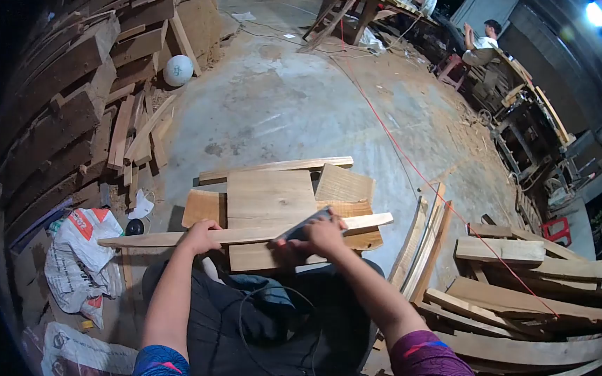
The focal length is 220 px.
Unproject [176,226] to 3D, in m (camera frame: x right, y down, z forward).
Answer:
(-0.472, 0.141, 0.708)

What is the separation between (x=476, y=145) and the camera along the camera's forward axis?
147.2cm

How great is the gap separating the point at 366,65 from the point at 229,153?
1414 millimetres

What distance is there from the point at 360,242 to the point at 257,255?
0.363 m

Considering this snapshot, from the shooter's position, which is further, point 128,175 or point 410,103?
point 410,103

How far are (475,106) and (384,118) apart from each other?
7.146 feet

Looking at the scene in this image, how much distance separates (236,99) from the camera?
1.056m

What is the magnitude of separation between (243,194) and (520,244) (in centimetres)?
135.7

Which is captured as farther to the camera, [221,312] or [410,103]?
[410,103]

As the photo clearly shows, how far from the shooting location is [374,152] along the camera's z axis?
1079mm

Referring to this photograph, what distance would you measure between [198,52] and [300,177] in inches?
40.54

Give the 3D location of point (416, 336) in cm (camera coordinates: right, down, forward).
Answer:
(19.4, 25.9, 26.8)

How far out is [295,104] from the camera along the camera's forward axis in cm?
112.3

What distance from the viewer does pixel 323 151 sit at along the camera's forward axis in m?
1.004

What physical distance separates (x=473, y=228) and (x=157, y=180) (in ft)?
5.517

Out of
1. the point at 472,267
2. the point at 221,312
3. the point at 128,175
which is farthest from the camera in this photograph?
the point at 472,267

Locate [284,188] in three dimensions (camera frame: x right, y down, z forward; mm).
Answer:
(-54, 3, 712)

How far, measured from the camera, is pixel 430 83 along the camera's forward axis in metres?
1.804

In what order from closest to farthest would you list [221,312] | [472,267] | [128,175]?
[221,312] → [128,175] → [472,267]

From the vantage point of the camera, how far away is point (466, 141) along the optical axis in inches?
57.04

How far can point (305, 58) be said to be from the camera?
140.3 cm

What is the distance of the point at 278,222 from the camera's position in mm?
659

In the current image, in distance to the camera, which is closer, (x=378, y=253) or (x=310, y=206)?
(x=310, y=206)
